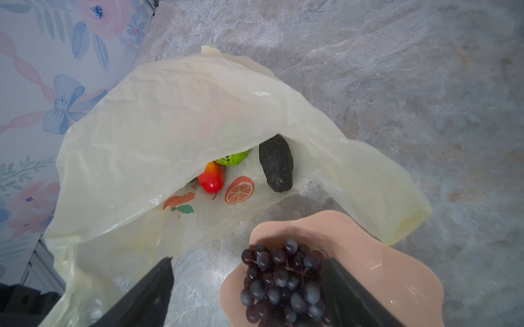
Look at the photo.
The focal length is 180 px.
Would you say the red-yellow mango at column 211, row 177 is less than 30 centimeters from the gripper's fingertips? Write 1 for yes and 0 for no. 1
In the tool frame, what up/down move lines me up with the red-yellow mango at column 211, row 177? down 7.3 centimeters
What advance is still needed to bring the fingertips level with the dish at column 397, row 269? around 7.6 centimeters
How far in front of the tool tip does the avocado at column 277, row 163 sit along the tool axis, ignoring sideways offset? around 18.4 centimeters
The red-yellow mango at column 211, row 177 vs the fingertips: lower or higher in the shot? higher
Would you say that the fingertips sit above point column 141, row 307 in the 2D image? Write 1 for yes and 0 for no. 1
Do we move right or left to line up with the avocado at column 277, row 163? right
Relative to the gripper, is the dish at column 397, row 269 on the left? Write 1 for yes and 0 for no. 0
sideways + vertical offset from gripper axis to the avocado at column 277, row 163 right 3.8 centimeters, down 3.4 centimeters
